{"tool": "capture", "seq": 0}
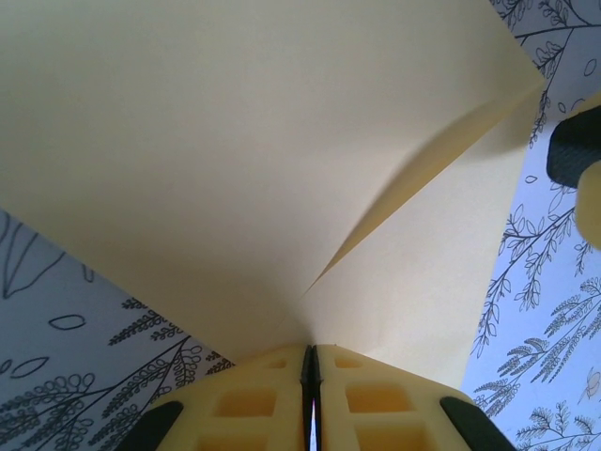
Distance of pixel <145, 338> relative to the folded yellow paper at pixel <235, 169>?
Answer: 3.9 centimetres
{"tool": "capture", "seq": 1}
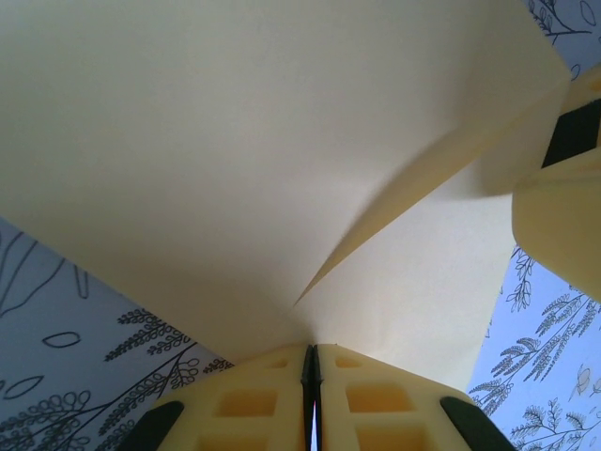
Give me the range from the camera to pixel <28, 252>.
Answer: 6.1 centimetres
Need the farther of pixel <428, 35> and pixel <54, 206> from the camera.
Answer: pixel <428, 35>
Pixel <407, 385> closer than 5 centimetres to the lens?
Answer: nope
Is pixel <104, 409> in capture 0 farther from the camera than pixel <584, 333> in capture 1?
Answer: nope
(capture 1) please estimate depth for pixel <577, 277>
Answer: 6.5 centimetres
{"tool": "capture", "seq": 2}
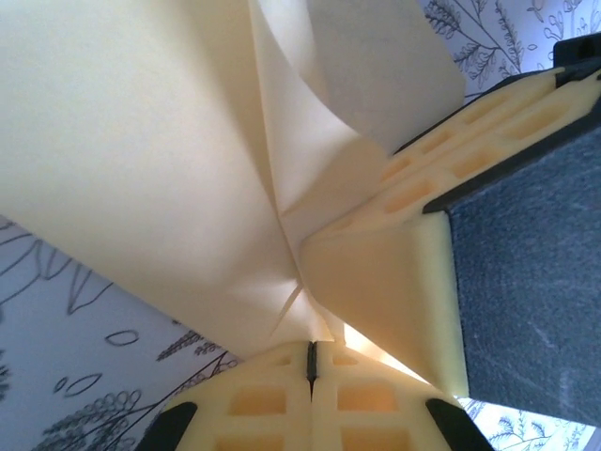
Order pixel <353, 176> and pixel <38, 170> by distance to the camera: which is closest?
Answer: pixel <38, 170>
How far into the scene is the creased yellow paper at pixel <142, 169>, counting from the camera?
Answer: 6.7 centimetres
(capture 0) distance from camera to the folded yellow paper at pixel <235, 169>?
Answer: 7.4 centimetres
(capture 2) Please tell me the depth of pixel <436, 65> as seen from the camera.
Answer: 10.6 centimetres
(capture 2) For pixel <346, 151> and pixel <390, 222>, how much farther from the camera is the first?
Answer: 2.1 centimetres
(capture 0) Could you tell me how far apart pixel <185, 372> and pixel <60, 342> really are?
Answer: 2.5 centimetres
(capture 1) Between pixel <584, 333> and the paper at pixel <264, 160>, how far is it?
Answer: 17.6 centimetres
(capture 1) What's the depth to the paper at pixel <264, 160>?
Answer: 7.6 centimetres
